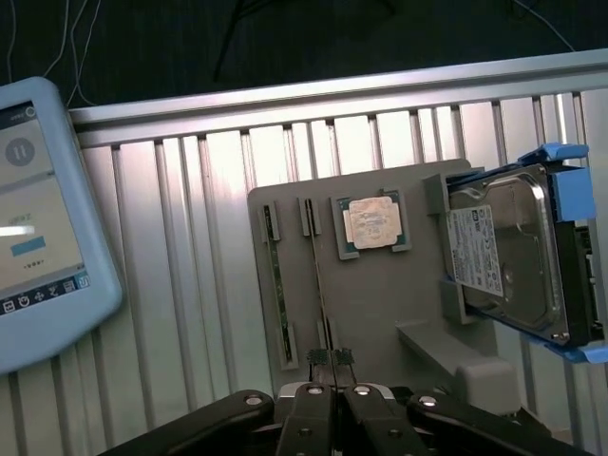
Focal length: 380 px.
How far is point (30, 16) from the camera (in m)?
1.193
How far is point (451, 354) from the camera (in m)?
0.253
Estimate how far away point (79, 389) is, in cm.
33.9
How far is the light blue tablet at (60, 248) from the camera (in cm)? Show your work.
Physical size ≈ 21.3 cm
Endpoints: (60, 101), (60, 351)
Size in the image = 351 - 101 = 250 px
Distance = focal length · physical size / size in the image = 380 · 21.3 / 250 = 32.4 cm
